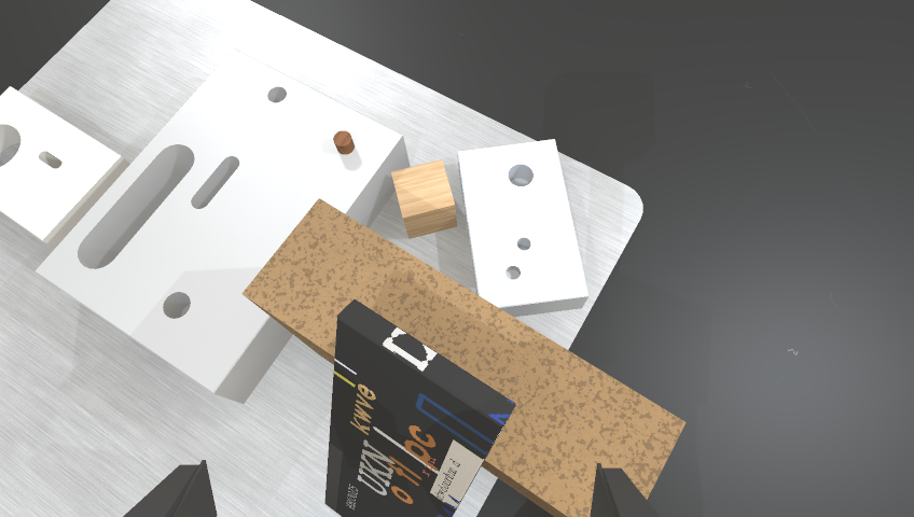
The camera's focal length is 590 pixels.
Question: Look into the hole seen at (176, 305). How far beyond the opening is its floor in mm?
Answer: 17 millimeters

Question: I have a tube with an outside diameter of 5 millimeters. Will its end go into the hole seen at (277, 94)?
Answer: yes

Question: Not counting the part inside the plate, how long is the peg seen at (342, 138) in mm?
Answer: 8 millimeters

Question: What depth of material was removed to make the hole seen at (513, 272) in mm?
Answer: 5 millimeters

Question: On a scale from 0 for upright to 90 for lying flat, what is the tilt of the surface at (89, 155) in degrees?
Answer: 90°

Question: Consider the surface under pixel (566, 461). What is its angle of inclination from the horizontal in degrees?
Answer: 0°

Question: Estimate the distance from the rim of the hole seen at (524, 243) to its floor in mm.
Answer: 12 millimeters

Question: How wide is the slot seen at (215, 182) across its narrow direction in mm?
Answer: 9 millimeters

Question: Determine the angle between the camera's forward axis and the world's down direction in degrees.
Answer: 21°

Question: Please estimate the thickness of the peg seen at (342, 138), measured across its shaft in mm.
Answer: 9 millimeters

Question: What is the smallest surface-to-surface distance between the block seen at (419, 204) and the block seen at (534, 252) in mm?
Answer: 5 millimeters

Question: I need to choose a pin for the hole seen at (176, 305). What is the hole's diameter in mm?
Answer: 12 millimeters

